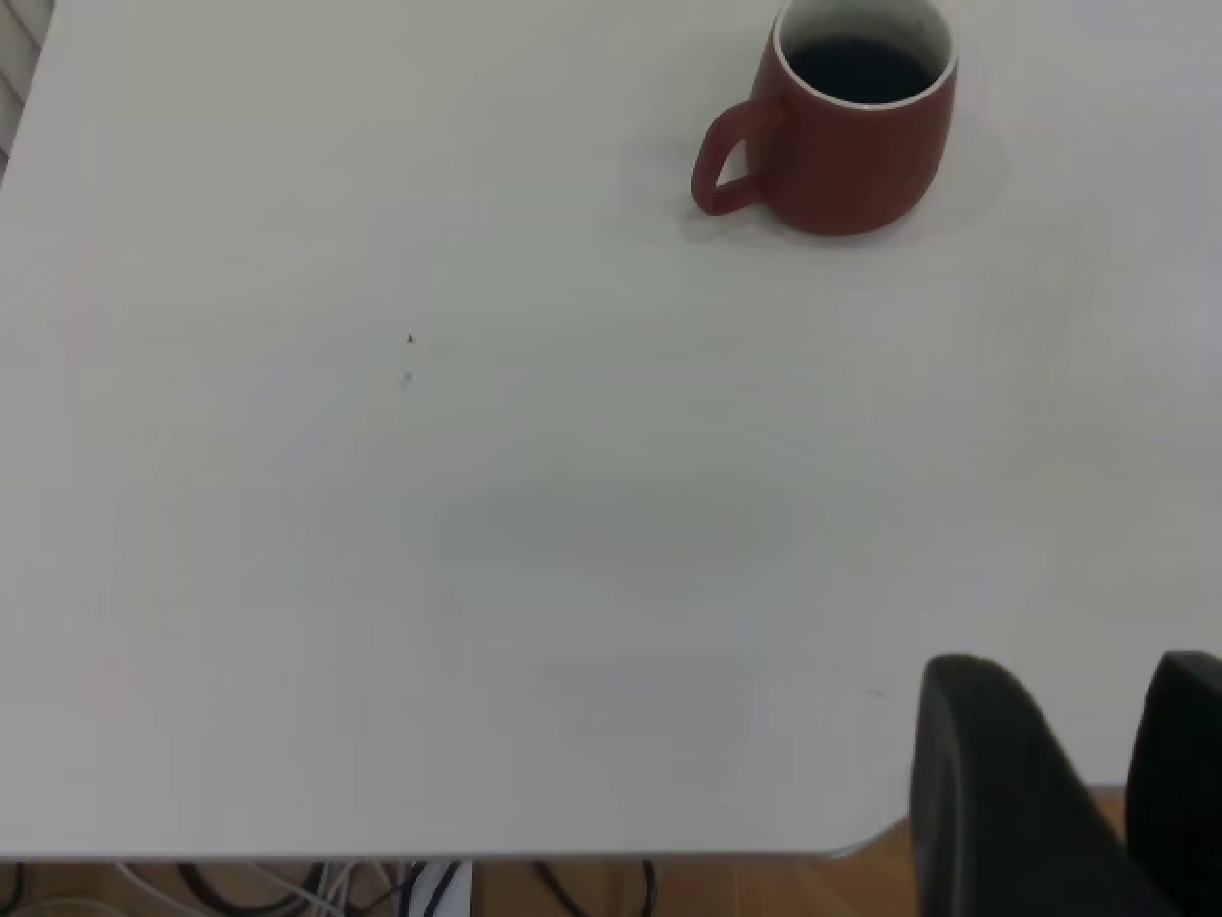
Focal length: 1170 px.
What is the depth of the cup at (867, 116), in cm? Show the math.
True span ≈ 8.9 cm
Opposite edges: (751, 96), (947, 130)
Span in pixels = √((947 - 751)² + (130 - 96)²) = 199 px
Distance from the camera = focal length · true span / span in pixels = 1170 · 8.9 / 199 = 52.3 cm
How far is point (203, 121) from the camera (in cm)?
61.6
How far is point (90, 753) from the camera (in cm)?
47.1
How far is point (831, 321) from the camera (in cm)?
55.2
